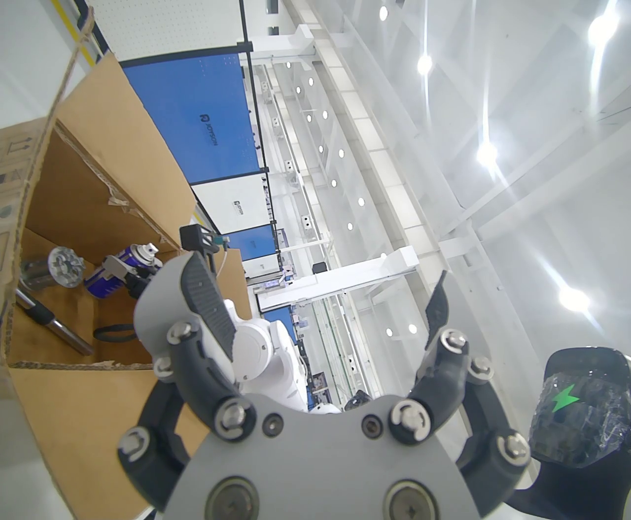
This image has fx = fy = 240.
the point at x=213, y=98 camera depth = 2.104 m
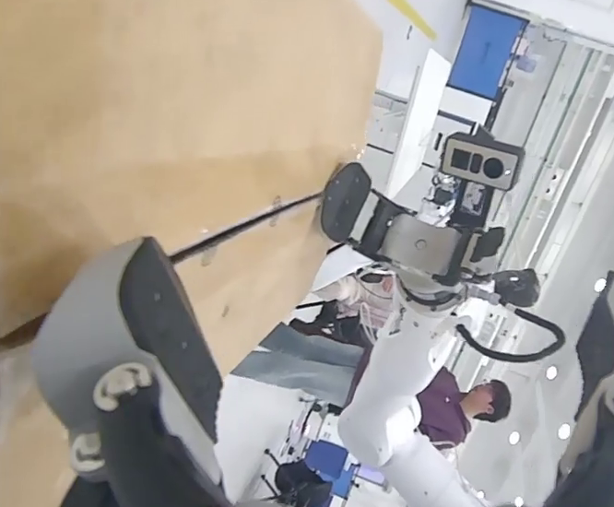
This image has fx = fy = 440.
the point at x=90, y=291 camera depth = 0.095 m
